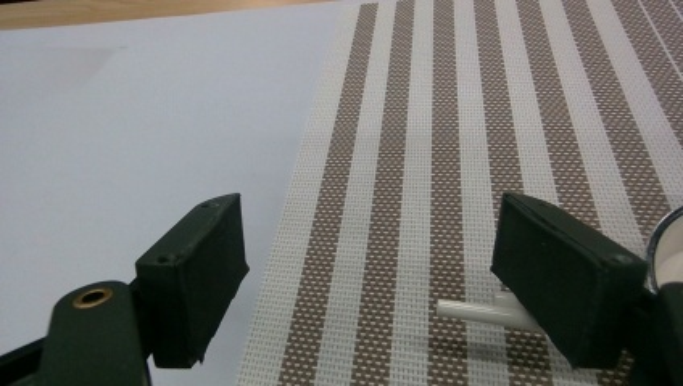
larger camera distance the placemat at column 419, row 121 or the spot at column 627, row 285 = placemat at column 419, row 121
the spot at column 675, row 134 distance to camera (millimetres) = 133
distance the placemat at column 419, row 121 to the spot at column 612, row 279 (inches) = 4.4
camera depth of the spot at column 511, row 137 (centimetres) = 14.6
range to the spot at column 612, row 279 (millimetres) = 61
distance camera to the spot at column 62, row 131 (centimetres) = 20.6
